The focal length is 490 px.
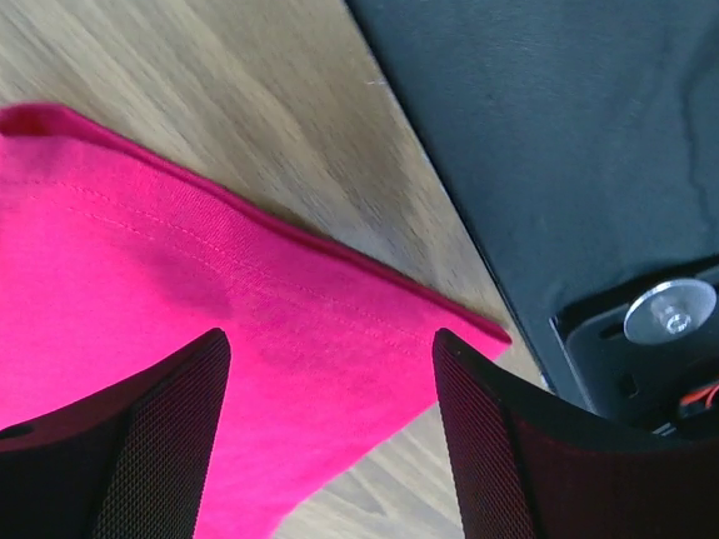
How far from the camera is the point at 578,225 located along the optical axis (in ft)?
0.50

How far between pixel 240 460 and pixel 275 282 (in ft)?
0.34

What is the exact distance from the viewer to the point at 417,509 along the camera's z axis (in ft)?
0.85

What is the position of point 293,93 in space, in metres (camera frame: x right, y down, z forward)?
(-0.016, -0.043, 0.120)

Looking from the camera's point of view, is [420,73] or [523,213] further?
[523,213]

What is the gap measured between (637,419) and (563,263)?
7.5 centimetres

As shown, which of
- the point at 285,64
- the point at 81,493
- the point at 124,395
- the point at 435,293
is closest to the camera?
the point at 81,493

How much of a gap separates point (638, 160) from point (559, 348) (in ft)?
0.26

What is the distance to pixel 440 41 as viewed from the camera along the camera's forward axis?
0.12 m

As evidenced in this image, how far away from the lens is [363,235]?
0.484 feet

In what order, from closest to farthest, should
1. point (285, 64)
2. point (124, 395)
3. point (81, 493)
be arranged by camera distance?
point (81, 493), point (124, 395), point (285, 64)

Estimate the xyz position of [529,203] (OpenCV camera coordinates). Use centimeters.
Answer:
(5.0, -2.0, 14.6)

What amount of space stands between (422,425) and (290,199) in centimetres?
12.3

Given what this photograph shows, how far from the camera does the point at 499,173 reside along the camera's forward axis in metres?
0.14

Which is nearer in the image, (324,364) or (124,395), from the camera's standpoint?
(124,395)

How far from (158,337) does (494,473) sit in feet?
0.40

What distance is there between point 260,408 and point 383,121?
0.402 feet

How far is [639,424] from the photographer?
0.607 feet

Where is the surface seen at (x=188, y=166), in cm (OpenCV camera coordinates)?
(-4.6, -2.7, 12.9)

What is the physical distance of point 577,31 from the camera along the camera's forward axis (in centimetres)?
11.7

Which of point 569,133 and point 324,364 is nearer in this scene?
point 569,133

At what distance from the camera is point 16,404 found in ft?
0.58

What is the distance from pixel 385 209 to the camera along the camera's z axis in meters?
0.14
